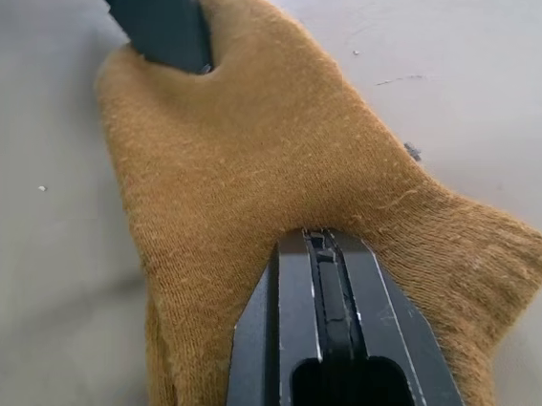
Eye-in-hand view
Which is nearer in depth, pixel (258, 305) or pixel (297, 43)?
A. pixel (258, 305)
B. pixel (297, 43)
A
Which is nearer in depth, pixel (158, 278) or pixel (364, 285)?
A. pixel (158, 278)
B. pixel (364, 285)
B
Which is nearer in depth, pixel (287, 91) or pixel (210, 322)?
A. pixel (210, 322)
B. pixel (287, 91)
A
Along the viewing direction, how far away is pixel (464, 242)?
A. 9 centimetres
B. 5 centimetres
A
